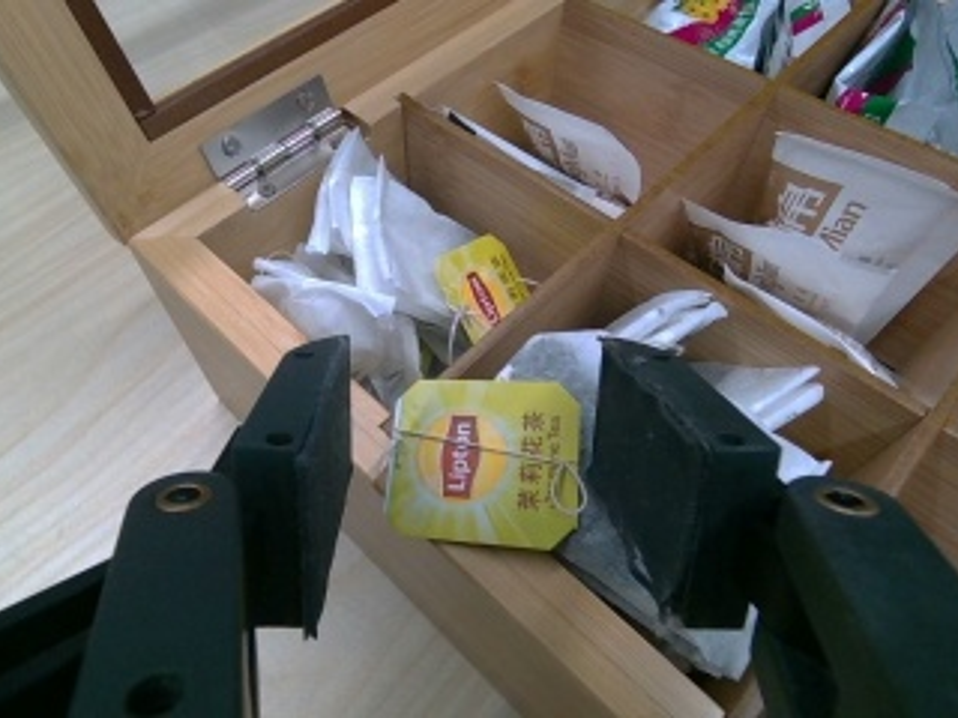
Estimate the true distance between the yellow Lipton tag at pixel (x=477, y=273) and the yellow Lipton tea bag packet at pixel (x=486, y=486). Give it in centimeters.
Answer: 6.5 centimeters
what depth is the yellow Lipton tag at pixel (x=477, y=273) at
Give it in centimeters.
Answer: 15.8 centimeters
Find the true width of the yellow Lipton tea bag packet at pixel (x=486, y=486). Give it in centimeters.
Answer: 3.2 centimeters
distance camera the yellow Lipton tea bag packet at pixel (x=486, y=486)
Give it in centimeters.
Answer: 10.9 centimeters
